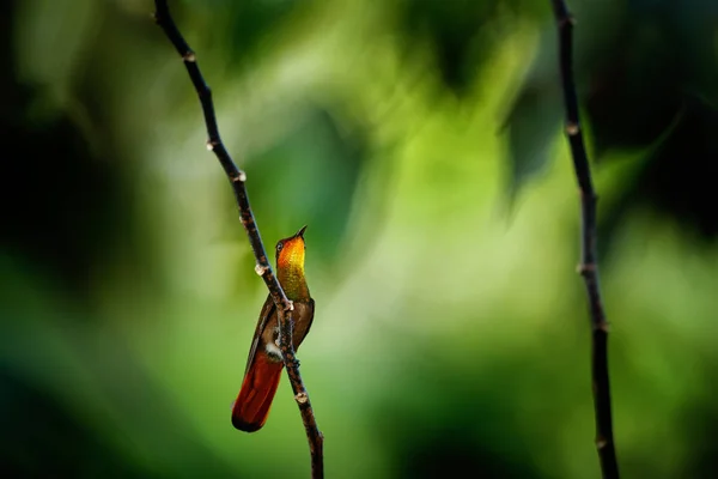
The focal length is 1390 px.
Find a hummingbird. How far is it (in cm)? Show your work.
Pixel: (268, 339)
Edges: (244, 430), (304, 226)
Size in pixels = √((304 − 244)² + (430 − 226)²) = 213 px
Real size ≈ 8.0 cm
Depth = focal length × real size / size in pixels = 1390 × 8.0 / 213 = 52.2 cm
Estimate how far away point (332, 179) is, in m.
0.627
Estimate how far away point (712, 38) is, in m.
0.573
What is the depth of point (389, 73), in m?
0.674
